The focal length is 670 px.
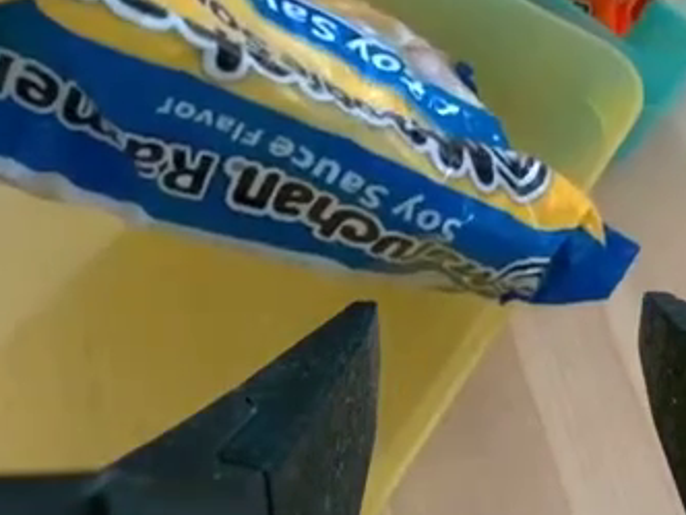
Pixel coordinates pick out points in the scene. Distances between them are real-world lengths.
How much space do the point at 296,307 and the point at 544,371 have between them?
0.08 m

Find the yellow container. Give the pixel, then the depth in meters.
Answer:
(34, 391), 0.203 meters

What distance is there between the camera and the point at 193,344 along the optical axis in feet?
0.69

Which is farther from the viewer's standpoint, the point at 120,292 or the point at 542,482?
the point at 120,292

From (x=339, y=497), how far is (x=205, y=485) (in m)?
0.04

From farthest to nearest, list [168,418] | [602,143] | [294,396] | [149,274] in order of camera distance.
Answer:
[149,274] → [168,418] → [602,143] → [294,396]

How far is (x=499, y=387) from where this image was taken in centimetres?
20.3

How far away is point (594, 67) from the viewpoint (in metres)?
0.18

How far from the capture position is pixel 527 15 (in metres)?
0.19

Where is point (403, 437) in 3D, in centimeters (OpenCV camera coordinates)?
(1.8, 5.2, 19.7)

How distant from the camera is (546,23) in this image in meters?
0.18

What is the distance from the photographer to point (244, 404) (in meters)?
0.07

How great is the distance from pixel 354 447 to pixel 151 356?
0.13m

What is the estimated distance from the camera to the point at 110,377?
0.672ft

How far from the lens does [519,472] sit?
0.630 ft

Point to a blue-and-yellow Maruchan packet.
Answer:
(240, 98)

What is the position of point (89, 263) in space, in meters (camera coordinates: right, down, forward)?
(-0.077, 0.002, 0.221)

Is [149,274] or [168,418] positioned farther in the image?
[149,274]

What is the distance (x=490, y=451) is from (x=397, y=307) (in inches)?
2.07
